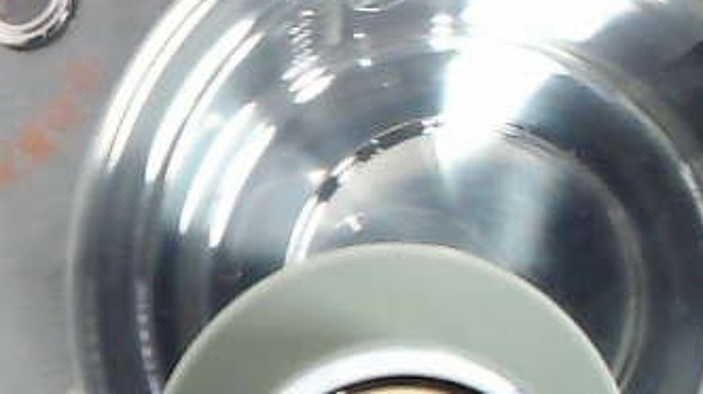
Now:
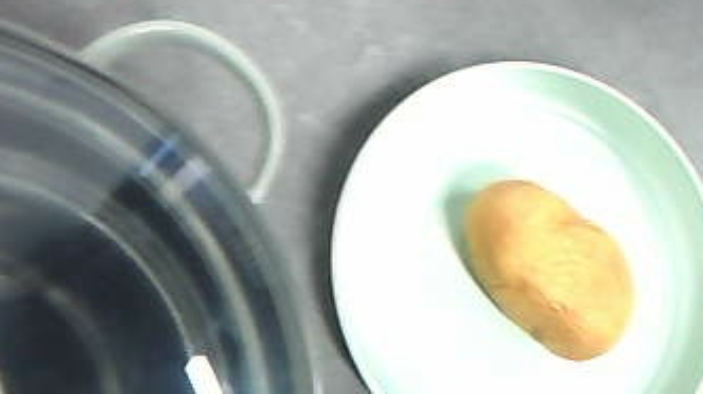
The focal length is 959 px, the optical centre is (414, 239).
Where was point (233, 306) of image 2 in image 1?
out of view
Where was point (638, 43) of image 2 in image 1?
out of view
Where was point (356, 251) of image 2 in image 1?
out of view
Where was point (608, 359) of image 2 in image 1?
out of view
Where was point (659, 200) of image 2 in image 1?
out of view
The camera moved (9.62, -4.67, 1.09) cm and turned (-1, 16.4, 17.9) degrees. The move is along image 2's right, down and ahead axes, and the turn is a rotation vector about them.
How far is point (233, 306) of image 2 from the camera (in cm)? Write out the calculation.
Match in image 1: out of view, so can't triangulate
Depth by eye: about 30.3 cm
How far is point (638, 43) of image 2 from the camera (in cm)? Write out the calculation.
Match in image 1: out of view, so can't triangulate
Depth by eye: about 52.6 cm
